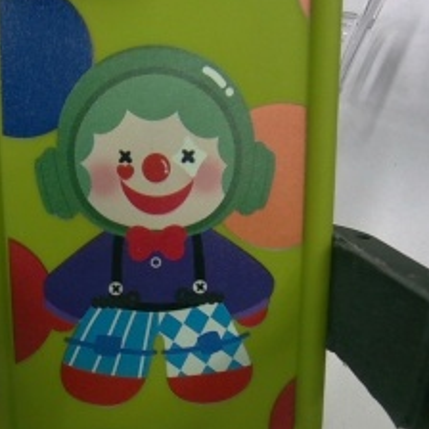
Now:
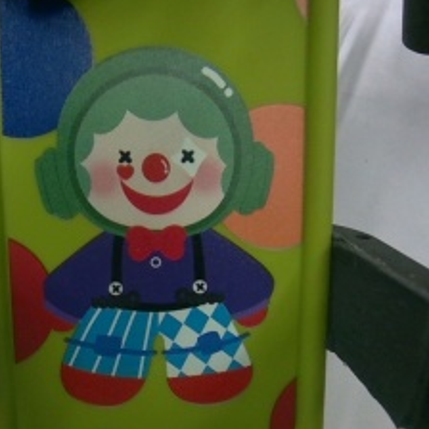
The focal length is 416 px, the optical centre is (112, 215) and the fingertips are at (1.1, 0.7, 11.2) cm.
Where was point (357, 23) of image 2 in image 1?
[386, 44]
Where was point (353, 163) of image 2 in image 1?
[382, 167]
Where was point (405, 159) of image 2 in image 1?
out of view
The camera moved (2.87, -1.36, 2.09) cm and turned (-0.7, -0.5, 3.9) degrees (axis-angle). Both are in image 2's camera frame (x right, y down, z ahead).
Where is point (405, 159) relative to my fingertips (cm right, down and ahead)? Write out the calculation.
Match in image 1: out of view, so can't triangulate
Estimated depth: about 18.8 cm
Right of the camera: about 13.4 cm
Down from the camera: about -2.5 cm
From the fingertips = (right, down, depth) - fingertips = (13.4, -2.5, 18.8) - (1.1, 0.7, 11.2) = (12.3, -3.2, 7.6) cm
Is that point where the fingertips would close? no
